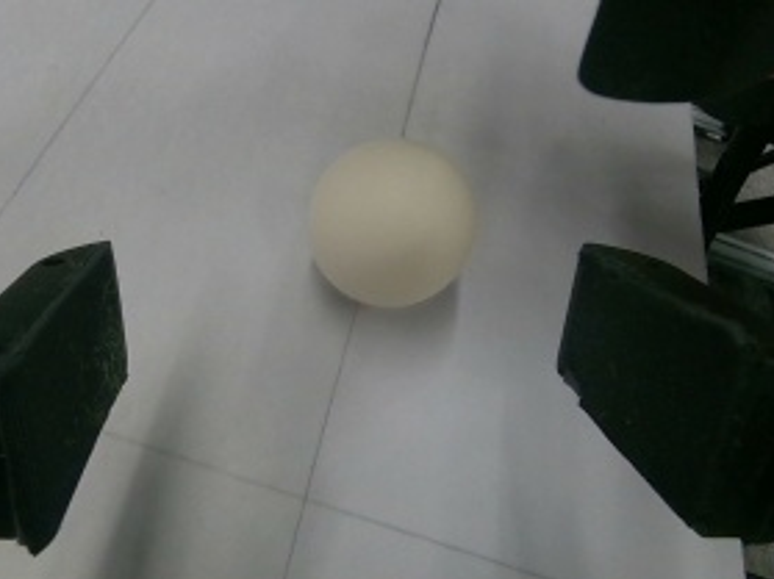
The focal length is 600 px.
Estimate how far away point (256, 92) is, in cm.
19.1
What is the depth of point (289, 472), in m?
0.13
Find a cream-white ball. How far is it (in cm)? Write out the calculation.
Pixel: (392, 223)
Edges: (378, 307), (405, 143)
Apparent size = sqrt((405 - 378)^2 + (307 - 143)^2) = 166 px
Physical size ≈ 3.8 cm
Distance from the camera = focal length * physical size / apparent size = 600 * 3.8 / 166 = 13.7 cm
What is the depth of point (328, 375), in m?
0.15
